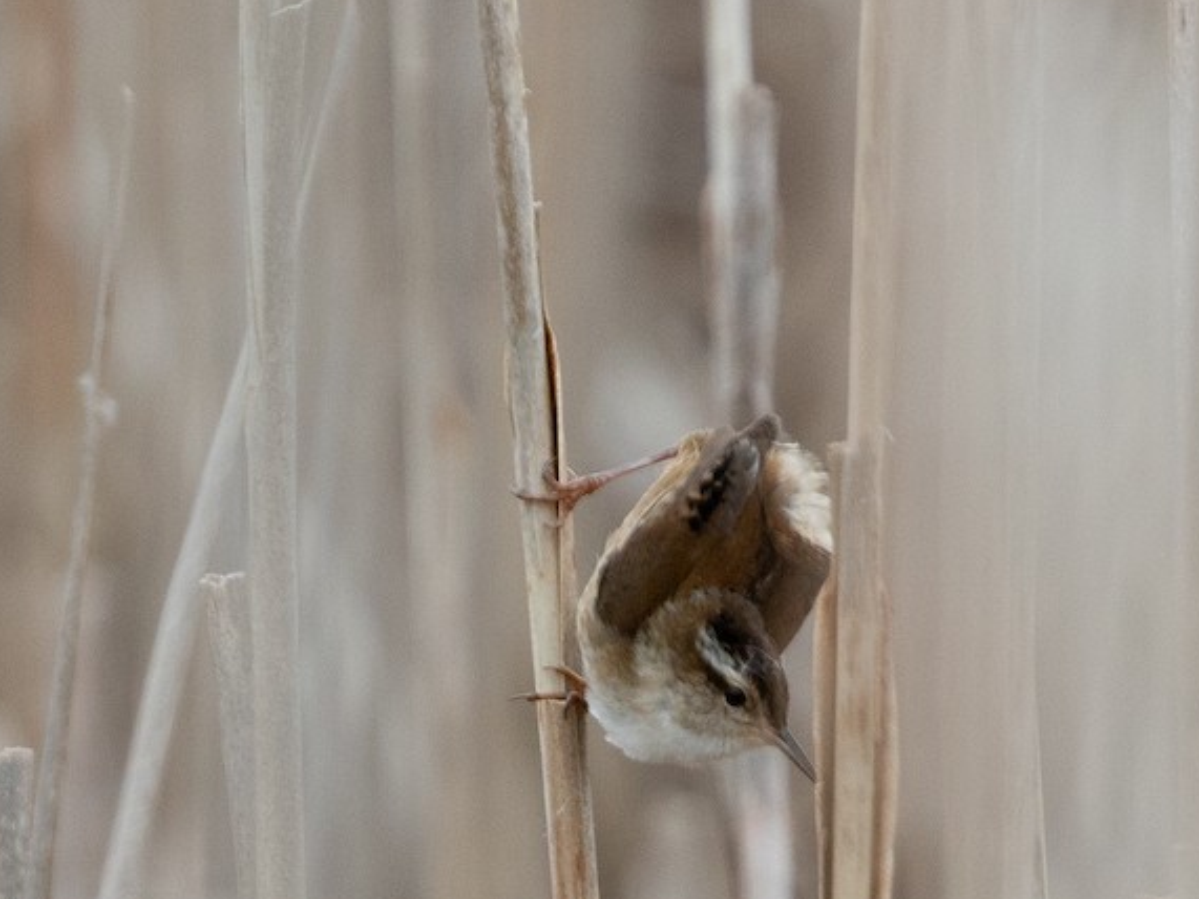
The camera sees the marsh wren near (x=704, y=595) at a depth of 84 cm.
